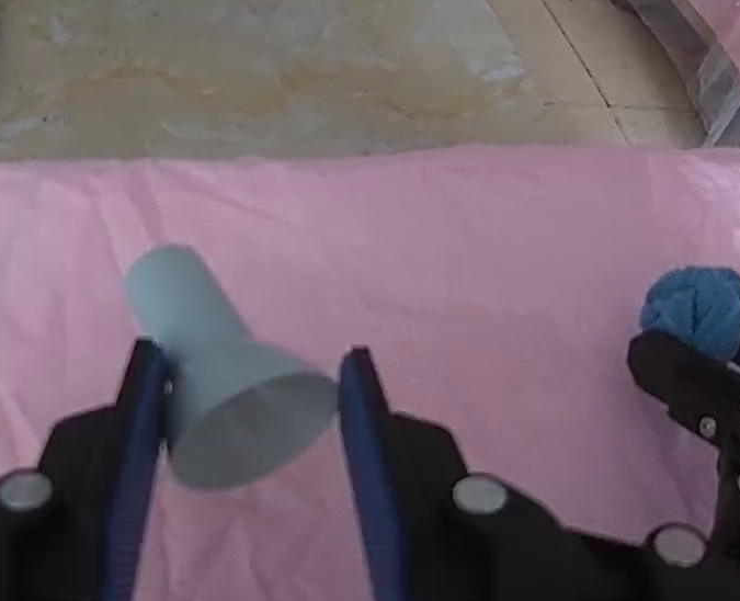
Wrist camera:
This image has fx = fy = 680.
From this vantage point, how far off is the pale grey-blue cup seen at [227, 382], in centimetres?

11.1 cm

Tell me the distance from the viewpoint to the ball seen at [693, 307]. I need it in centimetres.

17.9 cm

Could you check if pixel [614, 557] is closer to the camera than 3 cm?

no

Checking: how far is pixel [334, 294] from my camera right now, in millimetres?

198 mm

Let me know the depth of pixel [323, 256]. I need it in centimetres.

20.3 cm

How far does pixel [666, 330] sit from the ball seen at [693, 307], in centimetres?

1.0 cm

